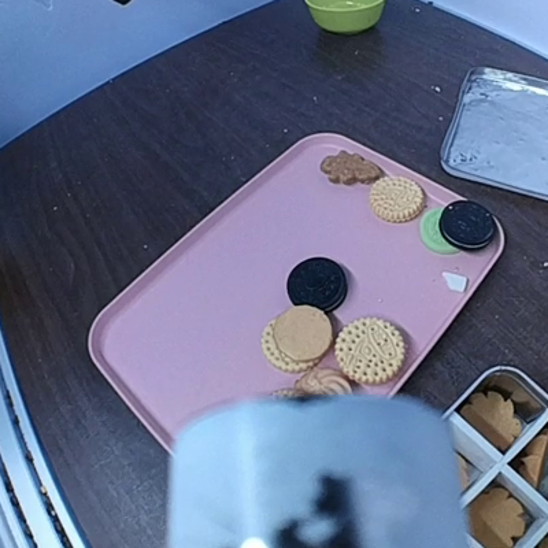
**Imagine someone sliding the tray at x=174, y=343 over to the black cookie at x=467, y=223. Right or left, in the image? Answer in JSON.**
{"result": "right"}

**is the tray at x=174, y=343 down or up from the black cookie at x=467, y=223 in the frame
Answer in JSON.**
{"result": "down"}

